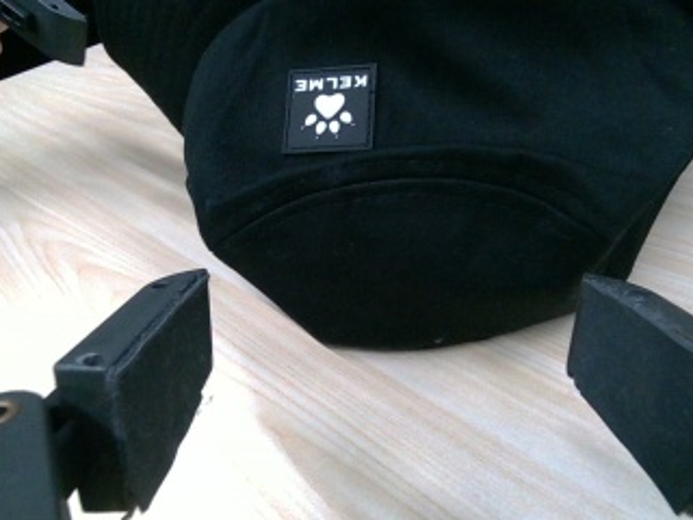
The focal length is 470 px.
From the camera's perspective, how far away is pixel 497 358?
16.7 cm

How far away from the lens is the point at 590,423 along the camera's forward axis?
0.475 ft

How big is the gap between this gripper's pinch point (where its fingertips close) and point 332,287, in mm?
49

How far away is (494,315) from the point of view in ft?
0.535

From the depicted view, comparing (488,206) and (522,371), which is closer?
(488,206)

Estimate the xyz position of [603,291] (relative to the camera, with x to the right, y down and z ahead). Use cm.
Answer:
(4.8, 0.6, 8.8)

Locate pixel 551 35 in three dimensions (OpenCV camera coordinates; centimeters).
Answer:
(6.1, -6.7, 14.1)

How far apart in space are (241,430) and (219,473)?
0.051ft

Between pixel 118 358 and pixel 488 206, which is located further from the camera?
pixel 488 206

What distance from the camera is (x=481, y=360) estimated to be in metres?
0.168

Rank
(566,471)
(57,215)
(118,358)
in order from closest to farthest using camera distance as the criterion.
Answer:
(118,358) < (566,471) < (57,215)

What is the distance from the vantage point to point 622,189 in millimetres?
141

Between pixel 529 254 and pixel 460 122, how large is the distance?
0.151 ft

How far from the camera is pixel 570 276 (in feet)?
0.498

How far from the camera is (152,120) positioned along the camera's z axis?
1.246 feet

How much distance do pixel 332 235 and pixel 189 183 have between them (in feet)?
0.187

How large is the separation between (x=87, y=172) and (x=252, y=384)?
241 mm

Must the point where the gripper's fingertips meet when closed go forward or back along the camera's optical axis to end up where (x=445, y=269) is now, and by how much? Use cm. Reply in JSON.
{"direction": "forward", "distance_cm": 3.7}

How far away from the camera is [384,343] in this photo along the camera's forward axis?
17.7 centimetres

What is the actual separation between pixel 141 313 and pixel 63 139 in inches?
15.29

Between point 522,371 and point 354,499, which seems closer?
point 354,499

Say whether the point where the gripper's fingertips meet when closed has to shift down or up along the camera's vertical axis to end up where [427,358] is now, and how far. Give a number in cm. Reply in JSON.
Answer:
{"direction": "down", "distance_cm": 3.0}

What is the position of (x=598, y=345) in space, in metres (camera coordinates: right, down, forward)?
(0.048, 0.016, 0.089)

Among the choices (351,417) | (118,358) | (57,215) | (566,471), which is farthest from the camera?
(57,215)

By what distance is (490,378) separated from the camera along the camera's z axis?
16.2cm

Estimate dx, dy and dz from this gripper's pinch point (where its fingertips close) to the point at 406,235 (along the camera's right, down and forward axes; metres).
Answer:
(0.010, -0.014, 0.032)

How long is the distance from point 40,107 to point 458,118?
1.550 feet
